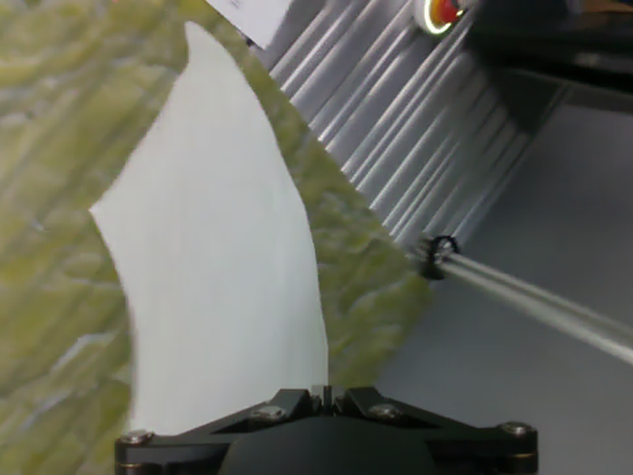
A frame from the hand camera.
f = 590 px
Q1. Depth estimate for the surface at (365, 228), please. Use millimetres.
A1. 782

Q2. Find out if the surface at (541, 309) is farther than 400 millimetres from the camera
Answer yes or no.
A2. Yes.

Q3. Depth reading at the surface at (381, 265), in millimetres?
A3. 825

